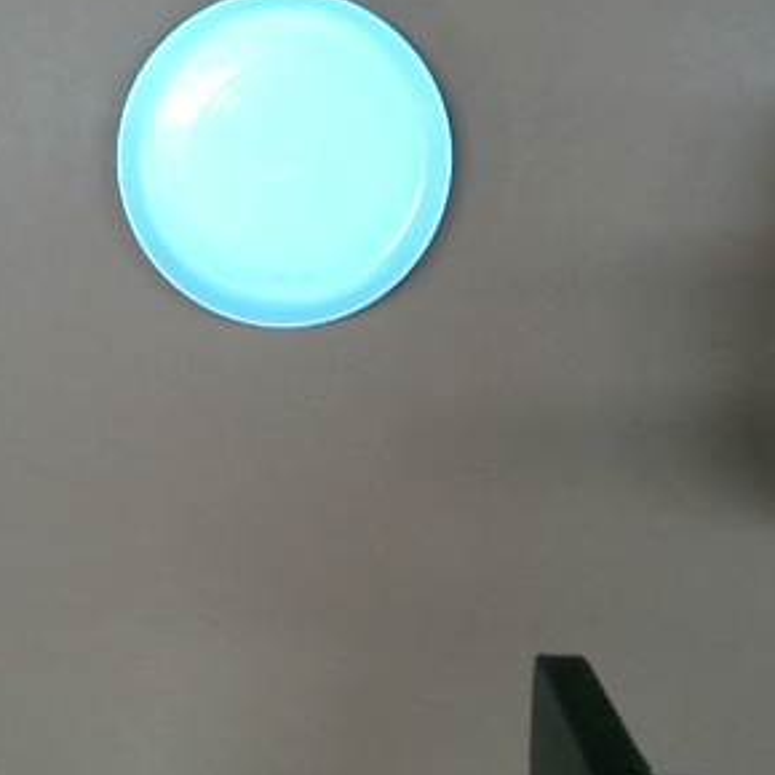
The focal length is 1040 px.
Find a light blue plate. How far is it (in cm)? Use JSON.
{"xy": [287, 129], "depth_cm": 58.2}
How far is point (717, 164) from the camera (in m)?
0.577
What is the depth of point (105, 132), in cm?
59.3
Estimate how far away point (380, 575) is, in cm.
62.7
